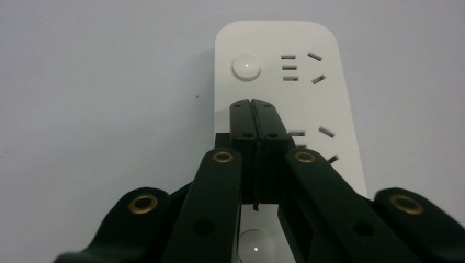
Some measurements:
Input: Would a 3.5 centimetres slot accommodate the round button at (246, 63) widthwise?
Output: yes
Input: Compute the depth of the round button at (246, 63) in camera coordinates. Roughly is fine. Don't use digits.
Output: thirteen centimetres
